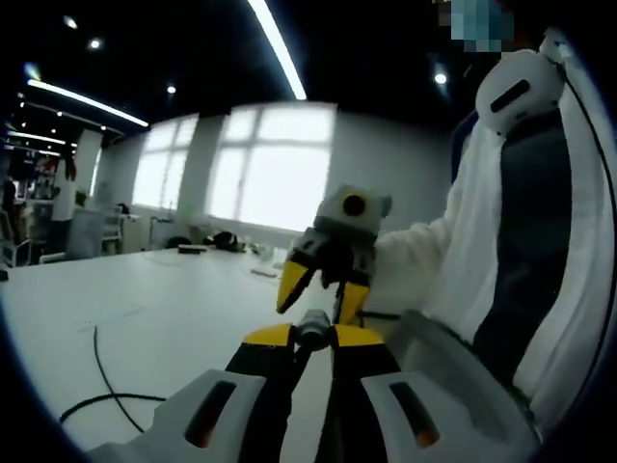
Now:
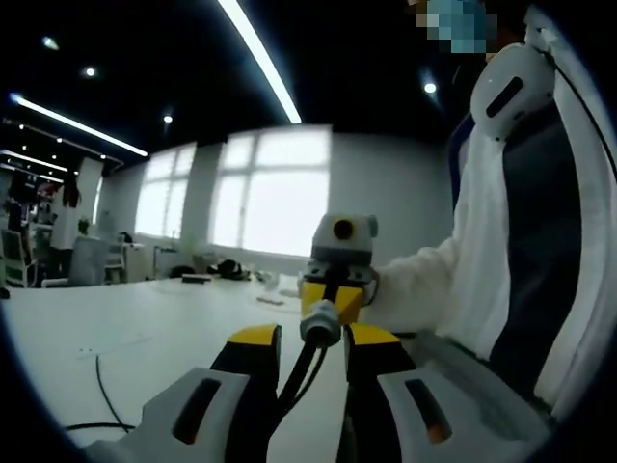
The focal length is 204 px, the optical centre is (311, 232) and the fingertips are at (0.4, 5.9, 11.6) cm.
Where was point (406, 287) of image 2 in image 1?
[397, 261]
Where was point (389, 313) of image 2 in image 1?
[380, 287]
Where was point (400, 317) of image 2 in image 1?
[389, 292]
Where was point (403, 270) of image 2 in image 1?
[396, 243]
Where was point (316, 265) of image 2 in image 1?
[311, 237]
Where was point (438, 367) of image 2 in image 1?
[422, 348]
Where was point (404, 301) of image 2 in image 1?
[394, 275]
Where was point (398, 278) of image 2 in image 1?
[391, 251]
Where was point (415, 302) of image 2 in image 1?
[404, 277]
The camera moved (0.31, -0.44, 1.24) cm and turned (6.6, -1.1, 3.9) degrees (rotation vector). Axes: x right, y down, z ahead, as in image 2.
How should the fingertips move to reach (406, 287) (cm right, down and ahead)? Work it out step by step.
Same point in image 1: (397, 261)
Lens distortion: small
Without the rotation = (397, 261) rotated by (-6.6, 1.1, -3.9) degrees = (406, 280)
Disparity in y = 280 - 287 = -7 px, too small to triangulate
Depth by eye: about 30.1 cm
Right of the camera: about 15.7 cm
Down from the camera: about 9.0 cm
From the fingertips = (right, down, depth) - fingertips = (15.7, 9.0, 30.1) - (0.4, 5.9, 11.6) = (15.3, 3.1, 18.5) cm
Would the fingertips close on that exact spot? no
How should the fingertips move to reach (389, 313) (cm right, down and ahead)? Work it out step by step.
Same point in image 1: (380, 287)
Lens distortion: too large to triangulate
Depth by eye: about 30.3 cm
Right of the camera: about 13.1 cm
Down from the camera: about 13.5 cm
From the fingertips = (right, down, depth) - fingertips = (13.1, 13.5, 30.3) - (0.4, 5.9, 11.6) = (12.7, 7.6, 18.7) cm
Would the fingertips close on that exact spot? no
